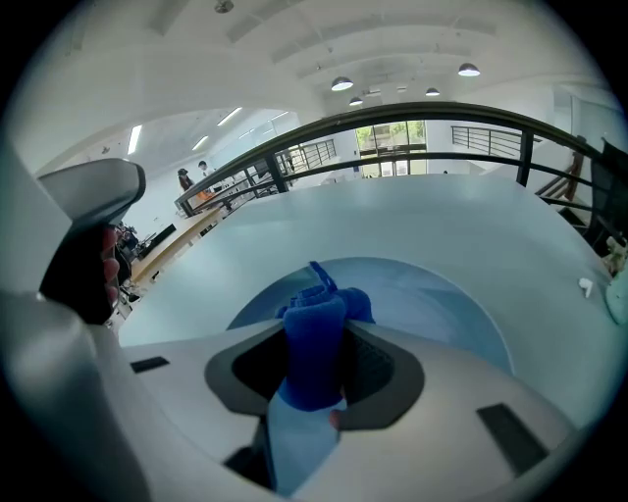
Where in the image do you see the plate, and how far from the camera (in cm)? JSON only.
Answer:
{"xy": [442, 309], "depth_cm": 10.5}

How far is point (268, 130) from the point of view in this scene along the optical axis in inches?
174.96

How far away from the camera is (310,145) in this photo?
4630 millimetres

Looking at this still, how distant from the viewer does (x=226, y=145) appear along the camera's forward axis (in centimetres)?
471.3

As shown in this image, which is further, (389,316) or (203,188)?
(203,188)

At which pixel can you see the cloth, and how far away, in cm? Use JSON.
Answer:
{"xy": [316, 338], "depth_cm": 7.8}

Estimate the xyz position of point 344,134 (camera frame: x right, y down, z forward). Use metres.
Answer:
(1.426, -4.772, 5.488)

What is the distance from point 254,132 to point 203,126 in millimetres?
1890

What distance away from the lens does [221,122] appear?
3706 mm

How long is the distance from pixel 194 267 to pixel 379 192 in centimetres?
56.4

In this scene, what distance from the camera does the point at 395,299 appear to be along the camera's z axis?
0.446 feet

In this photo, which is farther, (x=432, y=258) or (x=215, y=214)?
(x=215, y=214)

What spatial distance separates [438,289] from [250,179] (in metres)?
2.864

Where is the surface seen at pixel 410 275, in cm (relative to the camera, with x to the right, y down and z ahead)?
(10.2, 3.3, 13.3)

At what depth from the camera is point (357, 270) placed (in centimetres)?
16.6

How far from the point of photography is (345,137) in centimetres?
557.9

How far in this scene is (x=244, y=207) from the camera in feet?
2.261

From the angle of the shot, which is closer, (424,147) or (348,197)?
(348,197)

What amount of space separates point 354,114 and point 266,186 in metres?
0.719
